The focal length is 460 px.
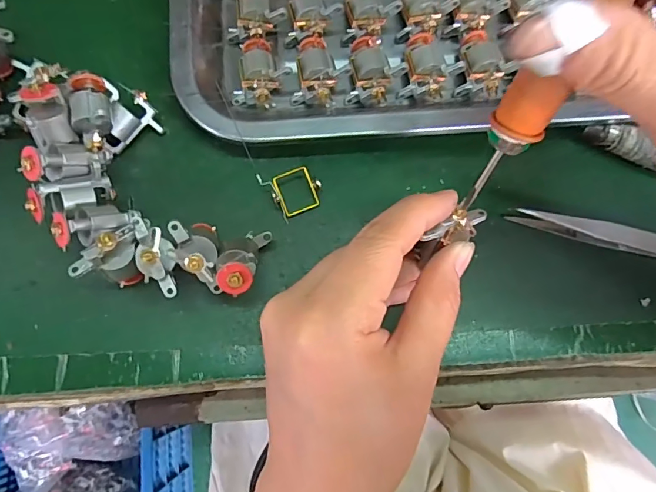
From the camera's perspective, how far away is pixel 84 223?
187 millimetres

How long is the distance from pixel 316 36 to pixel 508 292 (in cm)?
15.7

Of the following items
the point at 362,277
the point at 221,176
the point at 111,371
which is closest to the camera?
the point at 362,277

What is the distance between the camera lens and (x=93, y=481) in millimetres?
834

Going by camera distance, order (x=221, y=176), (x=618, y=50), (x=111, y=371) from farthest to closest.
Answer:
(x=221, y=176) → (x=111, y=371) → (x=618, y=50)

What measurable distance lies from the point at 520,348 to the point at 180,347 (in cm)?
15.2

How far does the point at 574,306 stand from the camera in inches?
8.45

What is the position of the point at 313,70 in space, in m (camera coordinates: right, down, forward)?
(-0.007, -0.086, 0.227)

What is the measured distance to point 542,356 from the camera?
209mm

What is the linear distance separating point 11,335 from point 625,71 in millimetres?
245

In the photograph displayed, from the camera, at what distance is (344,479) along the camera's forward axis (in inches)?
5.98

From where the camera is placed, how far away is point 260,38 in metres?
0.236

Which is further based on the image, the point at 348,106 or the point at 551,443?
the point at 551,443

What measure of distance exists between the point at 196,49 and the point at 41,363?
17.2 cm

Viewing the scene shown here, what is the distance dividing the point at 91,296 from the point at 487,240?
184 mm

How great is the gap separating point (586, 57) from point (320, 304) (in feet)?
0.325

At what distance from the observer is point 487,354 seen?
0.209 meters

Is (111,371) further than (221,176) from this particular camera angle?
No

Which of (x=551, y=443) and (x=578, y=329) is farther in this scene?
(x=551, y=443)

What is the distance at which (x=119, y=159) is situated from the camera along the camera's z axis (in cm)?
22.8

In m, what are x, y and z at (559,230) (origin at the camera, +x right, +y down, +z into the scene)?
(0.112, -0.007, 0.224)

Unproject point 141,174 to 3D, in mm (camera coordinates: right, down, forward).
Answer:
(-91, -35, 227)

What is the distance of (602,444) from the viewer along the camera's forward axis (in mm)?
356
